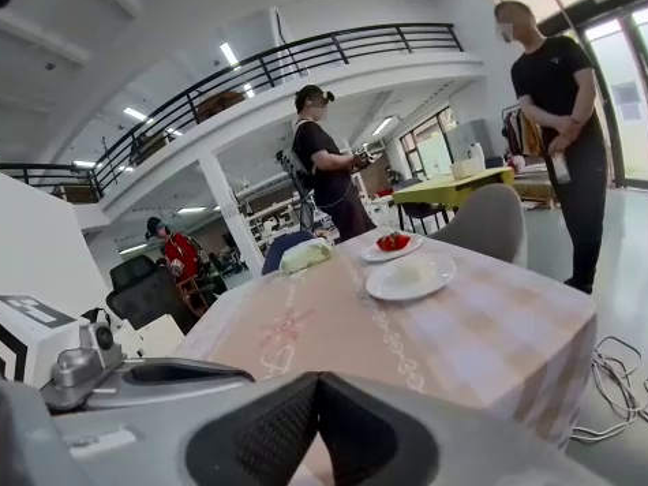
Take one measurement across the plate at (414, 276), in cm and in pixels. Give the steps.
Real size ≈ 15.3 cm
Edge pixels: (366, 288), (456, 266)
Size in pixels = √((456 − 366)² + (288 − 266)²) = 93 px
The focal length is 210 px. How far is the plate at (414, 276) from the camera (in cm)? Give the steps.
Depth = focal length × real size ÷ size in pixels = 210 × 15.3 ÷ 93 = 34.5 cm
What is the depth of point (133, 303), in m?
1.072
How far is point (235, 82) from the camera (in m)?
2.639
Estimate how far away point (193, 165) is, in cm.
280.0
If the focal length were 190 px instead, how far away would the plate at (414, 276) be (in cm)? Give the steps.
Depth = focal length × real size ÷ size in pixels = 190 × 15.3 ÷ 93 = 31.3 cm
